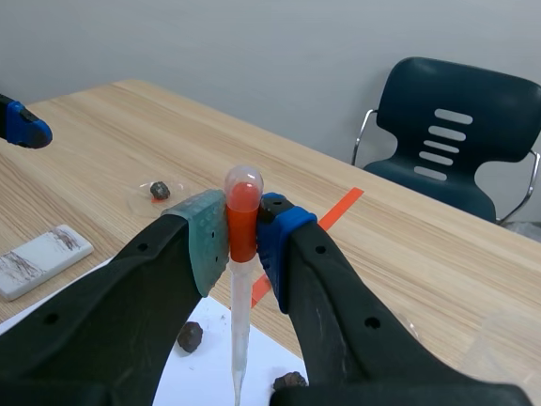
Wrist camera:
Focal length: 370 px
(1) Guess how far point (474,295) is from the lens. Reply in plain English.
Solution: The distance from the camera to point (474,295) is 0.458 m.
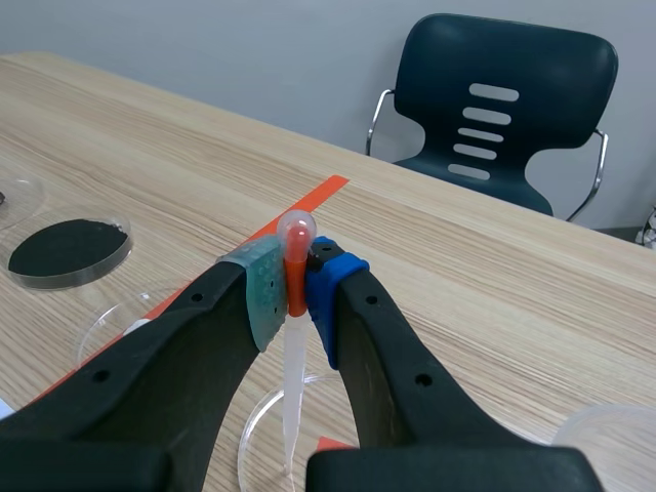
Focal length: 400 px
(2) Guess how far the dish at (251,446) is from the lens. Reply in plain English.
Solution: The distance from the camera to the dish at (251,446) is 0.204 m.
